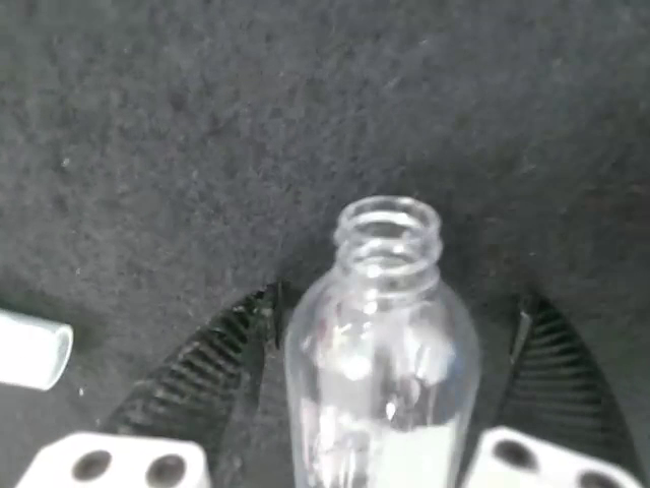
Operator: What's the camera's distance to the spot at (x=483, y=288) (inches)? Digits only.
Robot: 4.7
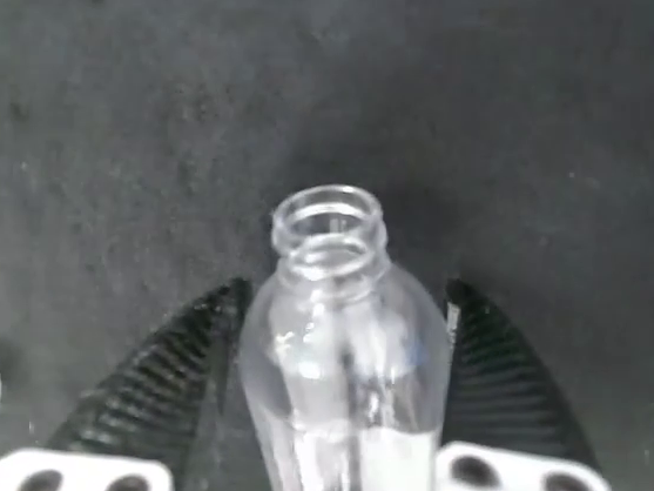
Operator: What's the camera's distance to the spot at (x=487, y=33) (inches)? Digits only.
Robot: 4.0
